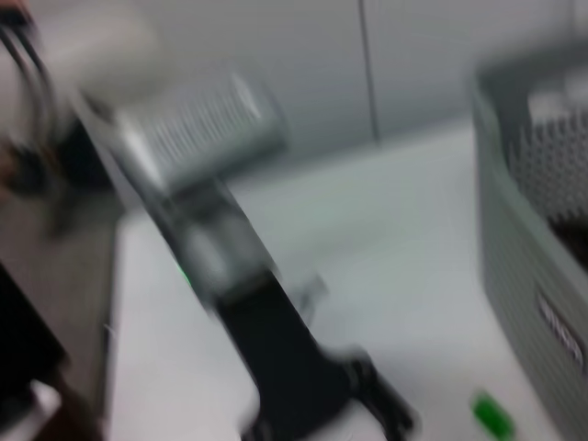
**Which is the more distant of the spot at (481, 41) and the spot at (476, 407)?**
The spot at (481, 41).

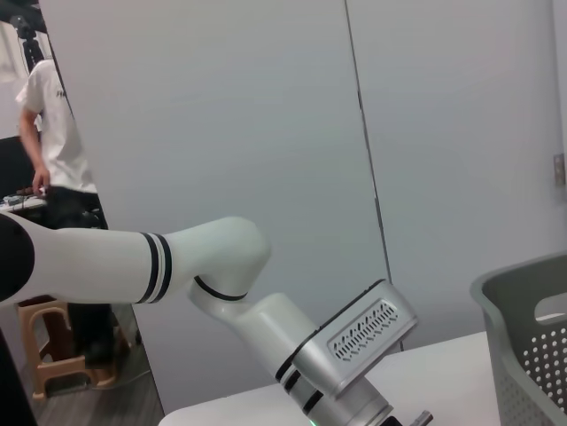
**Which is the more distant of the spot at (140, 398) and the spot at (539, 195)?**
The spot at (140, 398).

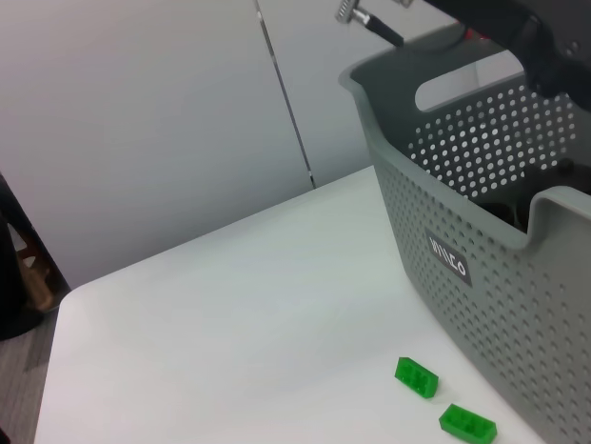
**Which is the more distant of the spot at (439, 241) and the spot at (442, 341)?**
The spot at (442, 341).

